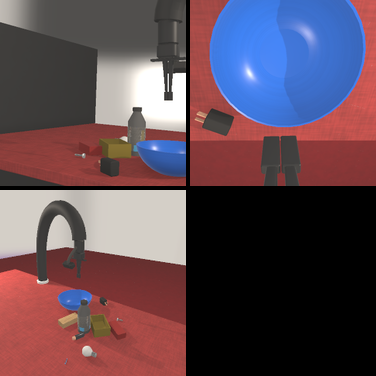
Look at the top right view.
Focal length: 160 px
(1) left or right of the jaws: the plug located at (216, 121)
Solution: left
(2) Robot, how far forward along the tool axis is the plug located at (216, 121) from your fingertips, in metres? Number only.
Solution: 0.145
